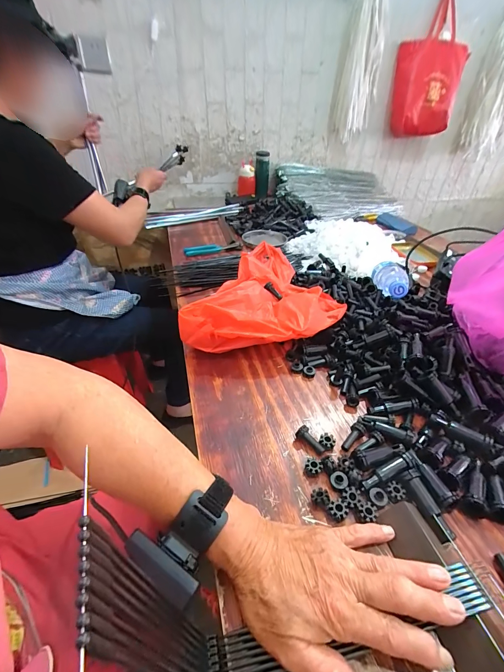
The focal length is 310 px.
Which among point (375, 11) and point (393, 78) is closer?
point (375, 11)

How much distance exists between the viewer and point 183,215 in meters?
1.093

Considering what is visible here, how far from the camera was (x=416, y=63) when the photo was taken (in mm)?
1134

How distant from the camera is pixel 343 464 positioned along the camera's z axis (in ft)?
1.139

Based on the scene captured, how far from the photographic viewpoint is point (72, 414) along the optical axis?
0.804 ft

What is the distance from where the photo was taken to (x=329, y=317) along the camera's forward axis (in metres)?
0.504

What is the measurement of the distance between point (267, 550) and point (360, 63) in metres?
1.516

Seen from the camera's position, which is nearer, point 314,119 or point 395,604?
point 395,604

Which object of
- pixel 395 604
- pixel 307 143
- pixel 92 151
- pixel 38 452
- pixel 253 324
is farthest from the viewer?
pixel 307 143

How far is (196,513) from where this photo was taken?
0.247 meters

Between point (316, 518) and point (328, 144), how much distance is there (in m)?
1.430

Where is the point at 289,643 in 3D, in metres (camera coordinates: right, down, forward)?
(0.026, 0.211, 0.211)

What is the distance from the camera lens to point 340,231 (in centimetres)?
83.9

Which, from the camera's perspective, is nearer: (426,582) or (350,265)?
(426,582)

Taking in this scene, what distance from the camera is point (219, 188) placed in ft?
4.562

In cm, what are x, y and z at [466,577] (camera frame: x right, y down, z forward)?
(17.3, 19.5, 24.7)

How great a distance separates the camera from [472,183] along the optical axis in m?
1.548

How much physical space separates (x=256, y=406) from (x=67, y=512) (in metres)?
0.335

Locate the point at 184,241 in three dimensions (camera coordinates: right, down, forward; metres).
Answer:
(-0.201, -0.281, 0.914)

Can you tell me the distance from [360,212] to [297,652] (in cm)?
118.3

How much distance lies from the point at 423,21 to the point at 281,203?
793 mm

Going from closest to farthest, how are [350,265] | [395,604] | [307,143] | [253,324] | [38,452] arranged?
[395,604]
[253,324]
[350,265]
[38,452]
[307,143]

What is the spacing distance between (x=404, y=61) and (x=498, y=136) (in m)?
0.642
